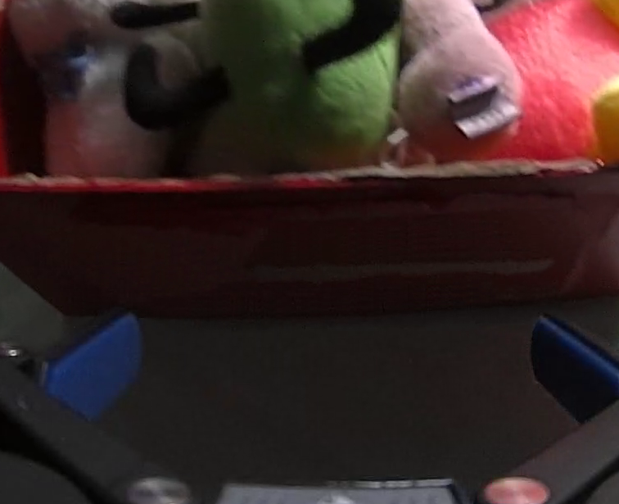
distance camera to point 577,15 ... 19.9 cm
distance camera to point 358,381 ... 27.3 cm
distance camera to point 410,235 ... 20.1 cm
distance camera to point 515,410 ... 26.1 cm
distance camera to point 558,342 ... 12.0 cm
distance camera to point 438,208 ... 18.4 cm
